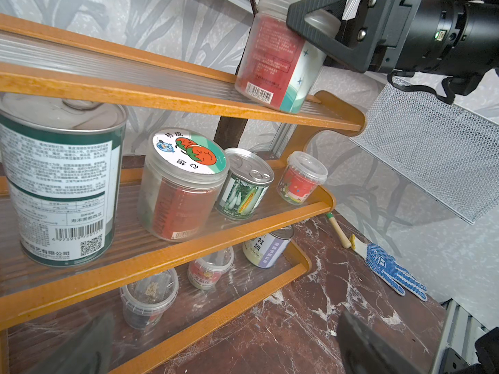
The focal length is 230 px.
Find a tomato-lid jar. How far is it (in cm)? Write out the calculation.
Location: (279, 56)
Edge pixels: (247, 39), (322, 66)
Size in the image = √((322 - 247)² + (66 - 39)²) = 80 px
Actual size ≈ 8.1 cm
Depth = focal length × actual size / size in the image = 230 × 8.1 / 80 = 23.3 cm
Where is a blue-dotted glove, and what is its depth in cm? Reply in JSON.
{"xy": [394, 266], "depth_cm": 65.4}
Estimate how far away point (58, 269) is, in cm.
18.6
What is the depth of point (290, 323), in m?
0.409
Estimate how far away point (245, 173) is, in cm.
29.3
